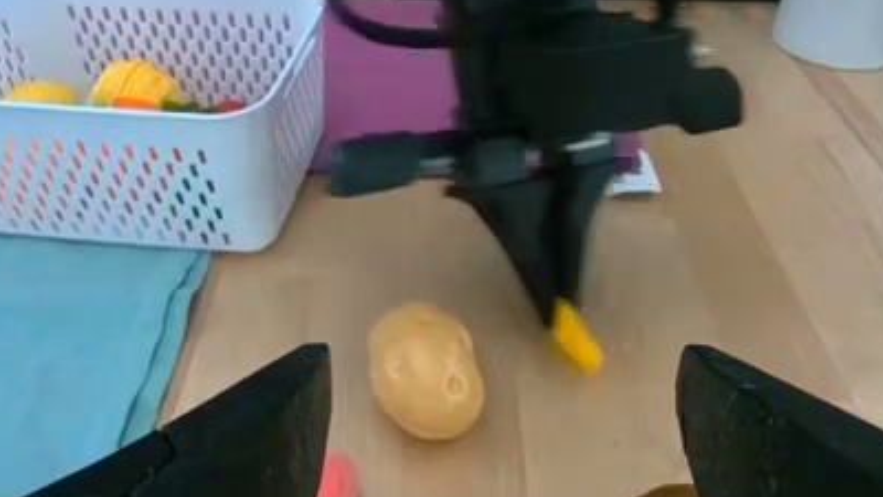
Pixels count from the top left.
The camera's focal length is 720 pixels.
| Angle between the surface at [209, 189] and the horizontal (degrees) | 85 |
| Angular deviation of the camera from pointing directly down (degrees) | 48 |
